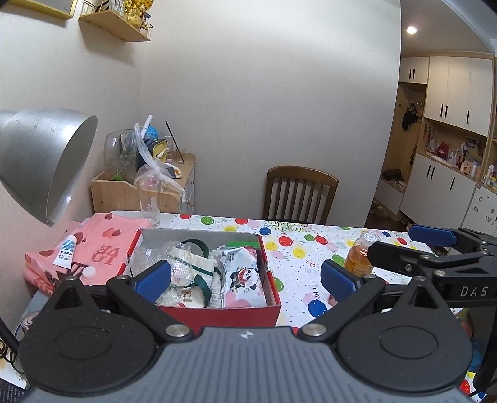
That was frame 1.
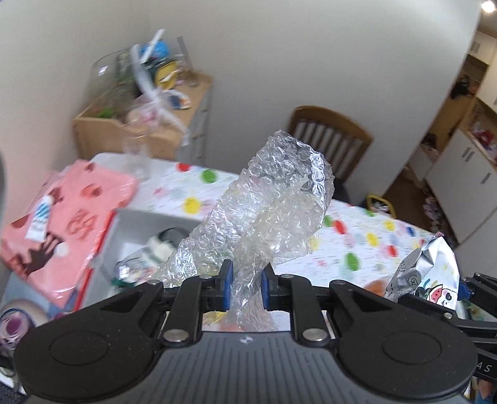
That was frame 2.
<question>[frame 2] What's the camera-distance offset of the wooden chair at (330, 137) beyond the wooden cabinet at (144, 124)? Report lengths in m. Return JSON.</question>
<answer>{"value_m": 0.602}</answer>
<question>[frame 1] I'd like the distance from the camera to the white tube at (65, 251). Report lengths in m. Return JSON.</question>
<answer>{"value_m": 0.450}</answer>
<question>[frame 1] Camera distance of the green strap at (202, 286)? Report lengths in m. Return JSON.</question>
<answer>{"value_m": 0.372}</answer>
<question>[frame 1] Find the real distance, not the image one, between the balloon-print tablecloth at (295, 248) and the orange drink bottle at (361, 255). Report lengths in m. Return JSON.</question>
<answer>{"value_m": 0.270}</answer>
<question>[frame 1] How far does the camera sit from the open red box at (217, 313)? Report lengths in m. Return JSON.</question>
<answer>{"value_m": 0.318}</answer>
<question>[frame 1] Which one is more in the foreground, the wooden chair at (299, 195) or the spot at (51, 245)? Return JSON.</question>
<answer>{"value": "spot at (51, 245)"}</answer>
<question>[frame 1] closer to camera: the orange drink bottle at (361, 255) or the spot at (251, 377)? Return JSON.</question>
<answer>{"value": "spot at (251, 377)"}</answer>
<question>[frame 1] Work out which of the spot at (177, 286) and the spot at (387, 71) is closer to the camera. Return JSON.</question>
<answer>{"value": "spot at (177, 286)"}</answer>
